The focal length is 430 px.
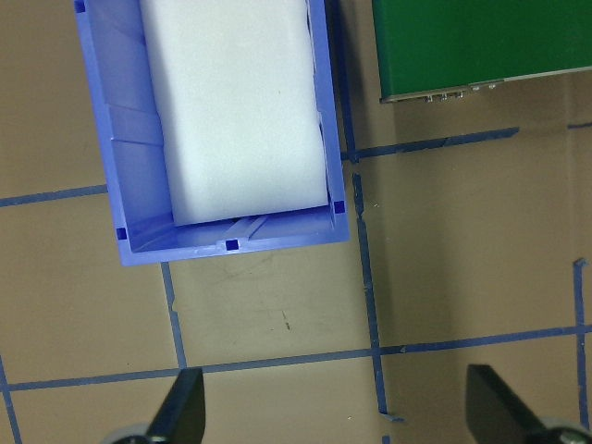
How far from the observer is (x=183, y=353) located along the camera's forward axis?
0.538 metres

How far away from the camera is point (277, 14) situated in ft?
1.438

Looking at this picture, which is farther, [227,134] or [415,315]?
[415,315]

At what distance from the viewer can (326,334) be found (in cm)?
52.1

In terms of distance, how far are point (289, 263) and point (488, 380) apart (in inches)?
15.33

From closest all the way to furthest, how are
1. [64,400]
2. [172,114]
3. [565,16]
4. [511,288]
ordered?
[565,16], [172,114], [511,288], [64,400]

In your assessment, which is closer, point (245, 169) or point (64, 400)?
point (245, 169)

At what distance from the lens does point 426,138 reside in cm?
47.8

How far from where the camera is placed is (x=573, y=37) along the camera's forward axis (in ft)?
1.270

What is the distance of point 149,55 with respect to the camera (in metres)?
0.450

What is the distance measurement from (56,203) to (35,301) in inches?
5.12

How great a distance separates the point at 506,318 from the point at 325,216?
10.12 inches

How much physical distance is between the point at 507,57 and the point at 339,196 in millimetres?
210

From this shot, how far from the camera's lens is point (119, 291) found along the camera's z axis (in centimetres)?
53.0

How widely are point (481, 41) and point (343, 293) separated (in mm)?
302

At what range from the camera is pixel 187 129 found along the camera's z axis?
0.460 meters

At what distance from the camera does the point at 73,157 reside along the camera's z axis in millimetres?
508

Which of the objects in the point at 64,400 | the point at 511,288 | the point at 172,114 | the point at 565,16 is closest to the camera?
the point at 565,16

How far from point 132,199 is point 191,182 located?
0.290 ft

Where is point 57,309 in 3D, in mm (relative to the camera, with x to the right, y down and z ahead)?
(-305, 110, 540)

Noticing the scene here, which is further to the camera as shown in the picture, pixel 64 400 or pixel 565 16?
pixel 64 400

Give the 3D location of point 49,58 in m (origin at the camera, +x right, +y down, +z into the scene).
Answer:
(-0.288, -0.189, 0.492)

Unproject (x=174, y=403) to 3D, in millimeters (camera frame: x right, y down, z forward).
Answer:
(-35, 50, 118)
